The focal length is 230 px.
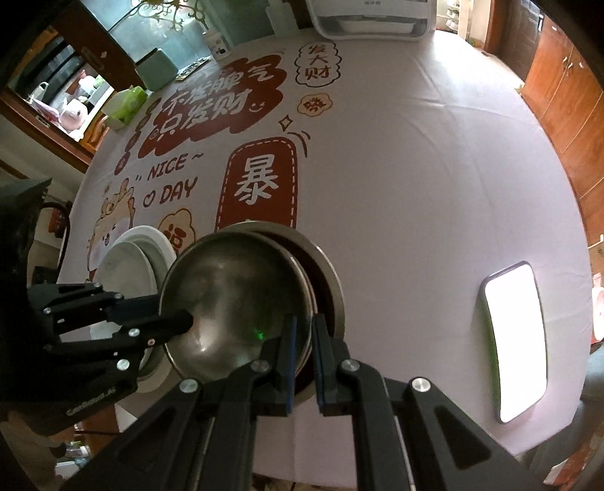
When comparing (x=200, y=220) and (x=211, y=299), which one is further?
(x=200, y=220)

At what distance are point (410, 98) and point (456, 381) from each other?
352 mm

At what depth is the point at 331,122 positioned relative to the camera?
25.4 centimetres

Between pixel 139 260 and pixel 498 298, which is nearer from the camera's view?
pixel 498 298

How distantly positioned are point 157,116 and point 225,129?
0.283m

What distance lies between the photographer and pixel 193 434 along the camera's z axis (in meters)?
0.051

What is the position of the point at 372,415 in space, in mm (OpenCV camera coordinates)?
(20, 45, 54)

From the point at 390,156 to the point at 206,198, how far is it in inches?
8.91

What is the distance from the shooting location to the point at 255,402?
0.217ft

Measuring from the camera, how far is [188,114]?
34.4 cm

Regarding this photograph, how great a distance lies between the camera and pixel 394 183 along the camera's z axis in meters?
0.216

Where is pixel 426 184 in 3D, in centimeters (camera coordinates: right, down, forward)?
(13.0, -8.0, 20.7)

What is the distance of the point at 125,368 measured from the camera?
8.1 centimetres

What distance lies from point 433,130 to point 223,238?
0.272m

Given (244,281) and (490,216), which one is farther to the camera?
(490,216)

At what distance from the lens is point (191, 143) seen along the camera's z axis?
0.310m

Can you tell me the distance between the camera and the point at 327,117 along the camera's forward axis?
0.848ft

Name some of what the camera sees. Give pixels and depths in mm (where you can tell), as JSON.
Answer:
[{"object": "teal canister", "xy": [158, 68]}, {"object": "lit phone", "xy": [513, 347]}, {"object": "green tissue pack", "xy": [125, 105]}, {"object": "white dish cabinet", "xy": [370, 19]}, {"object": "larger steel bowl", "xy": [326, 272], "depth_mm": 154}, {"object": "printed tablecloth", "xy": [396, 170], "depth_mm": 219}]
